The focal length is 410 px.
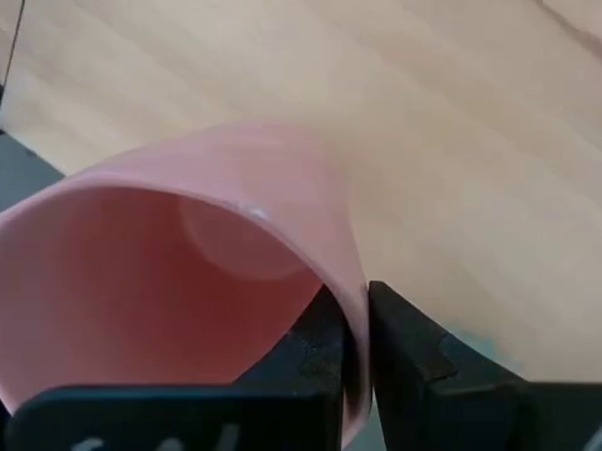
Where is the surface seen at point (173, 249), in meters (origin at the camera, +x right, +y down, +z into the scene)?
(-0.048, 0.009, 0.159)

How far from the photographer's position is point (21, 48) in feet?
0.856

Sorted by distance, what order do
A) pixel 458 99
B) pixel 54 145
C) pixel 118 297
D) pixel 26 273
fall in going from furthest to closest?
pixel 54 145, pixel 458 99, pixel 118 297, pixel 26 273

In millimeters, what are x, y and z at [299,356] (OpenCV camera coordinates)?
(0, 21, 66)

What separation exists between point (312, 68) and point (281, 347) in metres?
0.172

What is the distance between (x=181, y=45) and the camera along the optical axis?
22.9cm

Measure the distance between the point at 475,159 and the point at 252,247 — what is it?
11.7 centimetres

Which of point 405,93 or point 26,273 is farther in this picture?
point 405,93

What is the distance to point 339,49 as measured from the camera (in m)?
0.202

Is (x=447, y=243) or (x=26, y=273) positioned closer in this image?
(x=26, y=273)

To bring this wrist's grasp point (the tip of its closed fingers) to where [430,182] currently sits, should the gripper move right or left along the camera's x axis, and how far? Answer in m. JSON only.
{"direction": "right", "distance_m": 0.051}

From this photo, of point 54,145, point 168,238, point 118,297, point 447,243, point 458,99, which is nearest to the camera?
point 118,297

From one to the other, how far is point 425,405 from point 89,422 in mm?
46

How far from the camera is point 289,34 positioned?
20.8 cm

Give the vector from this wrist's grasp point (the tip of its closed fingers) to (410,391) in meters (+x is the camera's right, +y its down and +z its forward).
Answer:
(0.003, 0.008, -0.041)

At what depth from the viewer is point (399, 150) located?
0.208 metres

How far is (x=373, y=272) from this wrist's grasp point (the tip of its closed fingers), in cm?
12.7

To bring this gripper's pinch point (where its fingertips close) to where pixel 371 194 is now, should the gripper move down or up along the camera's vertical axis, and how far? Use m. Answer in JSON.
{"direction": "up", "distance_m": 0.036}

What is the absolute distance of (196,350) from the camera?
0.142 metres

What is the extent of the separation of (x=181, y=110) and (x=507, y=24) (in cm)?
17.5

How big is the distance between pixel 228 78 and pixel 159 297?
132 millimetres

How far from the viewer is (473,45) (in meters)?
0.184

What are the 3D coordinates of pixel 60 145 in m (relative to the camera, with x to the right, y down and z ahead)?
(-0.156, -0.052, 0.274)

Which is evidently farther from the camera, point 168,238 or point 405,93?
point 405,93

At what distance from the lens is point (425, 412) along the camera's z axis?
6.1 centimetres

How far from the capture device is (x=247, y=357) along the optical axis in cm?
14.4

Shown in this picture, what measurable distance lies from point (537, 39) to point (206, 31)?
0.163 m
